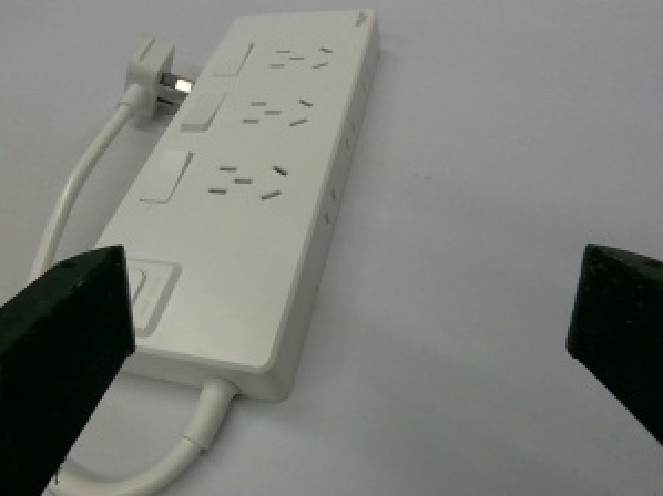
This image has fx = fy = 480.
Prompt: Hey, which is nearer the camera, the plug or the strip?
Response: strip

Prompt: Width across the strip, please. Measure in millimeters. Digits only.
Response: 89

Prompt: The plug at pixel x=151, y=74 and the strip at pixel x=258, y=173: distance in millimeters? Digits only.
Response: 101

